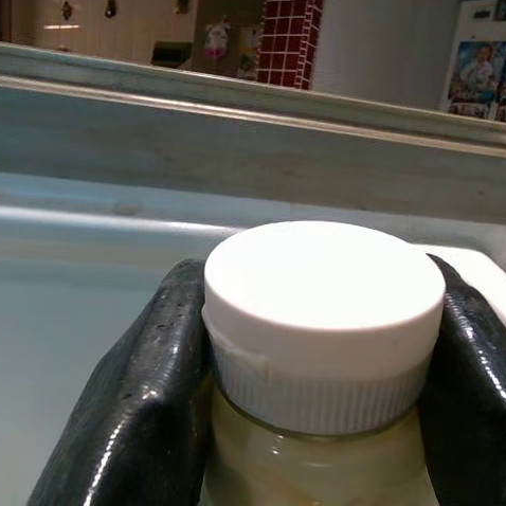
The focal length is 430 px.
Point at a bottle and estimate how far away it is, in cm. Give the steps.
Pixel: (321, 310)
Opposite edges: (215, 363), (428, 363)
Size in the image = 428 - 215 = 213 px
True size: about 3.2 cm
Distance from the camera = focal length * true size / size in the image = 430 * 3.2 / 213 = 6.5 cm
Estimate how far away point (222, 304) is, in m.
0.061
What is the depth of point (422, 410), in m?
0.071
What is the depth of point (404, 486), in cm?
6.9
